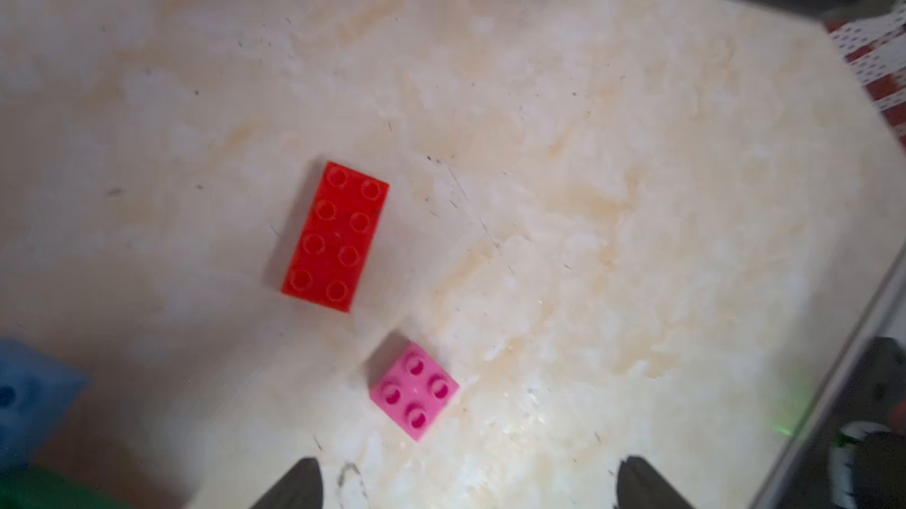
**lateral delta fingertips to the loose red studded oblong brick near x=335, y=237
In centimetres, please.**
6.4 cm left

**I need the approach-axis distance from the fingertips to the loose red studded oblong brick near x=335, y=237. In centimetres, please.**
about 10.9 cm

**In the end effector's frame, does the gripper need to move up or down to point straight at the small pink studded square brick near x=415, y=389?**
down

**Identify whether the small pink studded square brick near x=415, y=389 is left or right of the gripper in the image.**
left

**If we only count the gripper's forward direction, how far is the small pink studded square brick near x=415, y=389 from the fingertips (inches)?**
about 3.0 in

